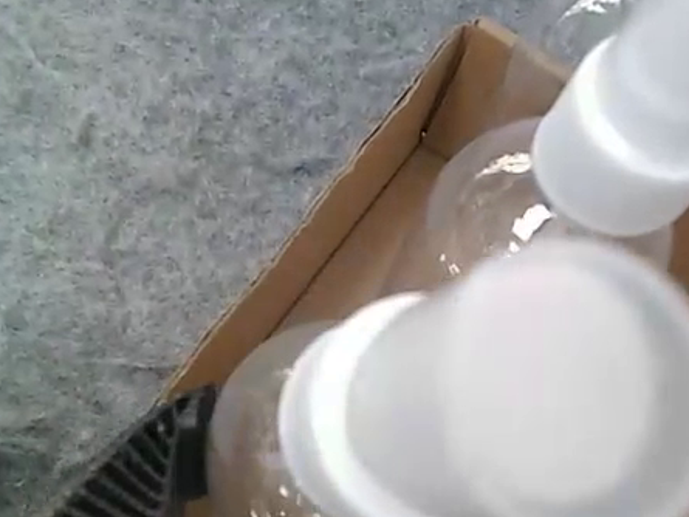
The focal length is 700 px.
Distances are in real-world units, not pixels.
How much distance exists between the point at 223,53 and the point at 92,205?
0.235 feet

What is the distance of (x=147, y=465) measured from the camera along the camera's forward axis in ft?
0.322

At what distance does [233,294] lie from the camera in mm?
199

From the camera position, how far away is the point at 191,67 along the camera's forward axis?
0.232 meters

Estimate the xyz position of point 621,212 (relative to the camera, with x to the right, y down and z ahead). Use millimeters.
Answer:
(37, -6, 96)

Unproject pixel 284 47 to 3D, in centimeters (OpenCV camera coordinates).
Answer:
(-2.1, -7.3, 24.3)

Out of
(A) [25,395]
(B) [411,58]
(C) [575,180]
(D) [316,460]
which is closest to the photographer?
(D) [316,460]

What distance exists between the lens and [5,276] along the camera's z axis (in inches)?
7.43

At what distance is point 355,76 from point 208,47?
5.1 cm

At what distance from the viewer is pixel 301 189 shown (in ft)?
0.718

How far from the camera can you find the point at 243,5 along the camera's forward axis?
24.8 centimetres

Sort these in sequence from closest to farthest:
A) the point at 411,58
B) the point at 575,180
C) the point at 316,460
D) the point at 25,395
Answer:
the point at 316,460
the point at 575,180
the point at 25,395
the point at 411,58

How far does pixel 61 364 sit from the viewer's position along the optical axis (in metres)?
0.181

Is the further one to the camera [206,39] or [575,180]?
[206,39]

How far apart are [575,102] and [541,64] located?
0.058m

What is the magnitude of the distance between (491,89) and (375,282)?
63mm

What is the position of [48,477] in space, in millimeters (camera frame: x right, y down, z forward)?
(-73, 54, 168)

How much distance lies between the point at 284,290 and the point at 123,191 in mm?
66

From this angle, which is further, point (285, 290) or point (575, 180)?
point (285, 290)

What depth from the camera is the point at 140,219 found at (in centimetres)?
20.4

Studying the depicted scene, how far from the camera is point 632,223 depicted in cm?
9.9

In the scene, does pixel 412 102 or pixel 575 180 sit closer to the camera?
pixel 575 180

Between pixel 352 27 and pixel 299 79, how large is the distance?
0.106ft
